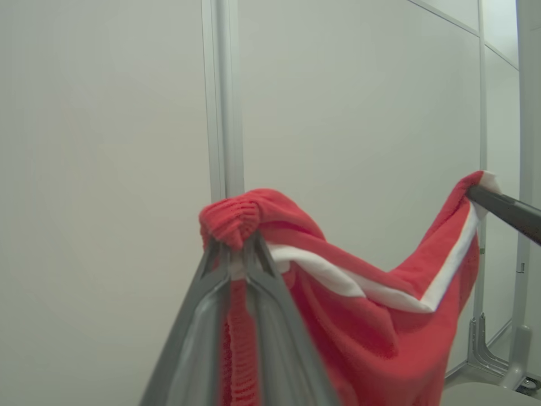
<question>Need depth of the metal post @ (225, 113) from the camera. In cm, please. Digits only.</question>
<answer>49.6</answer>
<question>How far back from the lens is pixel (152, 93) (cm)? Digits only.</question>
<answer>41.9</answer>
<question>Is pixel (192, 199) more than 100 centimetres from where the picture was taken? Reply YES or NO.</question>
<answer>NO.</answer>
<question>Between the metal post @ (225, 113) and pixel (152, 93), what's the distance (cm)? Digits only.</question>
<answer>12.8</answer>
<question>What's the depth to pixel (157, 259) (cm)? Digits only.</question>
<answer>42.8</answer>
